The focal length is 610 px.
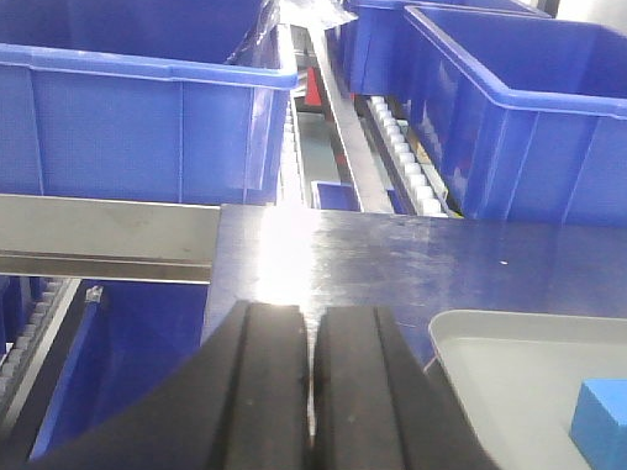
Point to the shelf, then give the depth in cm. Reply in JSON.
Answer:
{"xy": [338, 131], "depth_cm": 85.6}

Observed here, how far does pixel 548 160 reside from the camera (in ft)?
2.029

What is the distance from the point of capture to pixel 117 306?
48.57 inches

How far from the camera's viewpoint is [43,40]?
823mm

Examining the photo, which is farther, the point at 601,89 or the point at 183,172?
the point at 601,89

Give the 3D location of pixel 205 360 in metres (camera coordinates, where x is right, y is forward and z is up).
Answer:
(-0.017, 0.096, -0.020)

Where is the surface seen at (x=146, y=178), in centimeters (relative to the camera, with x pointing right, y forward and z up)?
(-17.1, 61.7, 5.8)

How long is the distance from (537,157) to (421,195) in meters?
0.163

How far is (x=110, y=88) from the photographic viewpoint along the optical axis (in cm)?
55.4

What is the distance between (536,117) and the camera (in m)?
0.581

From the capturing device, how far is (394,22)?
947 millimetres

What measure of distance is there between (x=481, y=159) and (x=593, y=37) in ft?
1.431

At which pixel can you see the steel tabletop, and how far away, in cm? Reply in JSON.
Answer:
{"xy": [410, 258], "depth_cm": 55.1}

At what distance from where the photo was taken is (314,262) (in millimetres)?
524

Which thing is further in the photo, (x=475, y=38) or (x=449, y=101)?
(x=475, y=38)

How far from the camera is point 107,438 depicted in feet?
0.241

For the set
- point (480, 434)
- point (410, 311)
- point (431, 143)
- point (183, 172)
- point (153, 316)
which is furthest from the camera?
point (153, 316)

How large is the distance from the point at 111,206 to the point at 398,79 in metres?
0.540

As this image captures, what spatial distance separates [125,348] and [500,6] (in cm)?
98.7
